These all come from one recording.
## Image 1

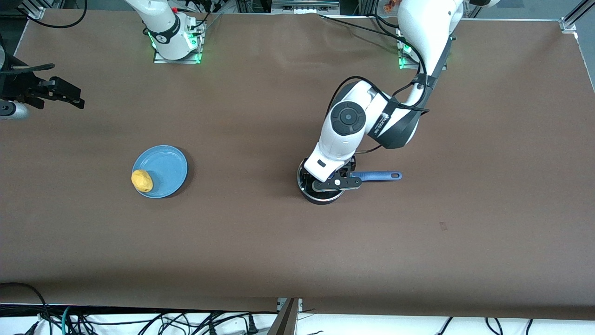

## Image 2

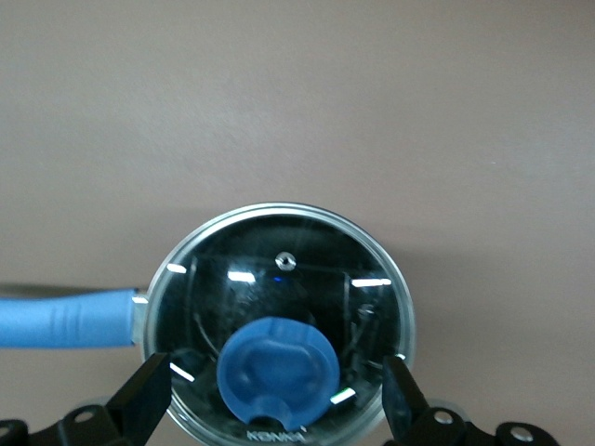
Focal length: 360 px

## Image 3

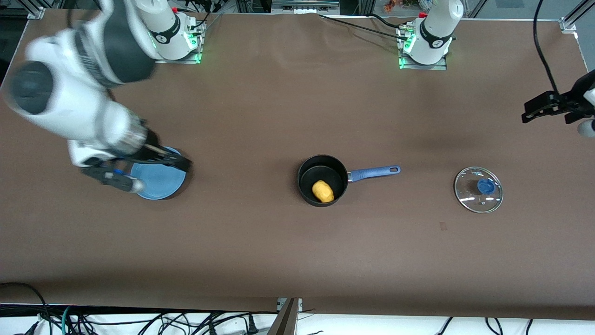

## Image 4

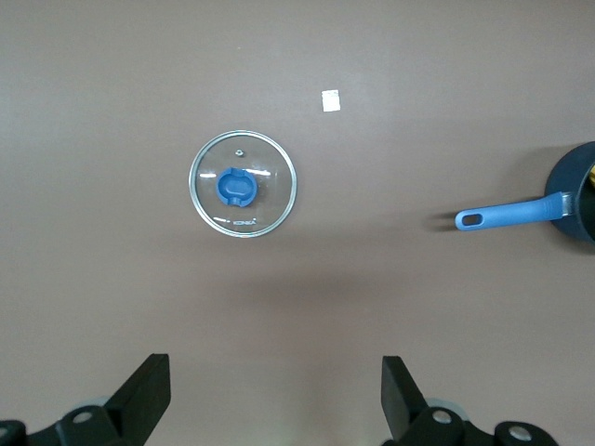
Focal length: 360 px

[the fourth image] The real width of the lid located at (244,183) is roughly seventeen centimetres.
